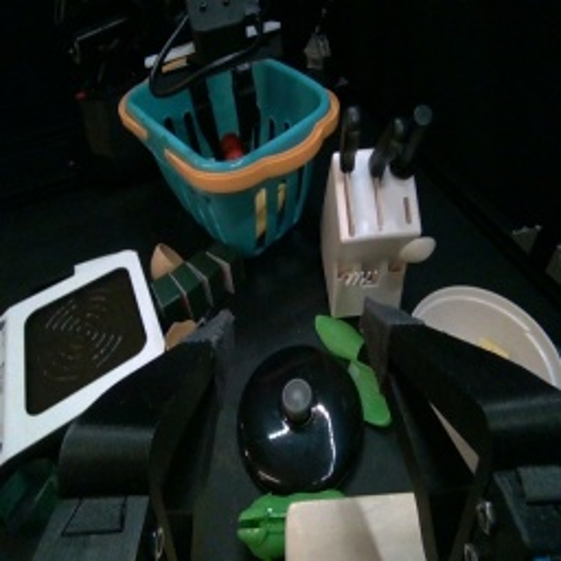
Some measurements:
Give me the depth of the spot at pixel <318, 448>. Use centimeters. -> 26.7 cm
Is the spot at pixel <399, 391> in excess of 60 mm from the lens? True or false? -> true
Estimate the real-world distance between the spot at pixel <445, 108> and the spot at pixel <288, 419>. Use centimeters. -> 34.7 cm
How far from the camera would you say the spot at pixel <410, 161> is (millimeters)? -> 261 mm
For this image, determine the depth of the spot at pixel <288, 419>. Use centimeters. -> 27.7 cm
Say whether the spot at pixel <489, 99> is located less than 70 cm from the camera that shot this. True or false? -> true
